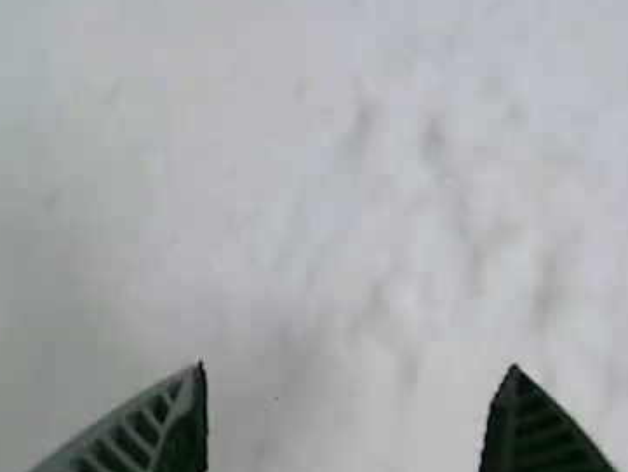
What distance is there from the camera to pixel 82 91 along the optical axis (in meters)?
0.249

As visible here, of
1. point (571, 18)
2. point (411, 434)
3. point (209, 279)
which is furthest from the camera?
point (571, 18)

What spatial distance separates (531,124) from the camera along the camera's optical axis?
22.1 cm

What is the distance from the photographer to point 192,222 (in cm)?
22.2

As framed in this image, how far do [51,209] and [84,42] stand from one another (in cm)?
6.3

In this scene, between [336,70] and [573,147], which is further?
[336,70]

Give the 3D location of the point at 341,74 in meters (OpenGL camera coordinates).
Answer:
(0.008, 0.048, -0.237)

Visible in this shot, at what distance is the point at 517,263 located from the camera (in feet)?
0.667

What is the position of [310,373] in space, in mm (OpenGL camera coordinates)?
(-1, -34, -197)

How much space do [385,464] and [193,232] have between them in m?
0.082

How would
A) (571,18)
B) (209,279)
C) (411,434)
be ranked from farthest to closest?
(571,18) > (209,279) > (411,434)

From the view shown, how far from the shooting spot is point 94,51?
256mm

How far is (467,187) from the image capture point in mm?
215

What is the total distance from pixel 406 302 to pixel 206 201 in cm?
6.4

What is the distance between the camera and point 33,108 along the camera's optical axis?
249 millimetres

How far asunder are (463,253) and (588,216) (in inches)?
1.27

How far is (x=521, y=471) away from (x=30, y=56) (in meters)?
0.217

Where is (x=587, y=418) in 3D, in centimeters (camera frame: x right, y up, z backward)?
(6.2, -4.2, -18.4)

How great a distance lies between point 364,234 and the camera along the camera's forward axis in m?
0.213

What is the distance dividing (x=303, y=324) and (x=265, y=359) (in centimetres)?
1.3

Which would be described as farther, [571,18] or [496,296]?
[571,18]

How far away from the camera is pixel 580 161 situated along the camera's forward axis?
21.4 cm

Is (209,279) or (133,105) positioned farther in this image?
(133,105)
